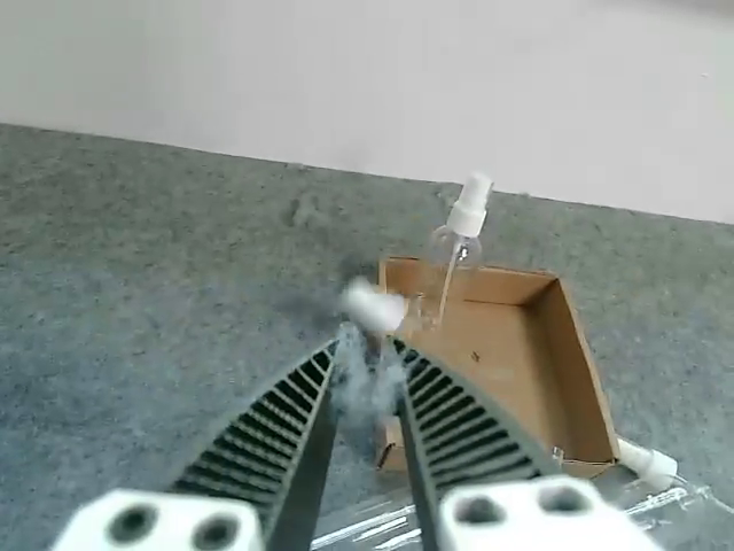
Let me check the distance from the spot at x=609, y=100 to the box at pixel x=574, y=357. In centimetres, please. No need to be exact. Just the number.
25
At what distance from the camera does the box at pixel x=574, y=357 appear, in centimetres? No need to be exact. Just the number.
39
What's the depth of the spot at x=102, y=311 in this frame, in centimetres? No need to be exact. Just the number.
38
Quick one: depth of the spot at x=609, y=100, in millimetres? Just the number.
483
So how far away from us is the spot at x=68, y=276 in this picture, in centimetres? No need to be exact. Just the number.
40
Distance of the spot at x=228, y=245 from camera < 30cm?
Nope
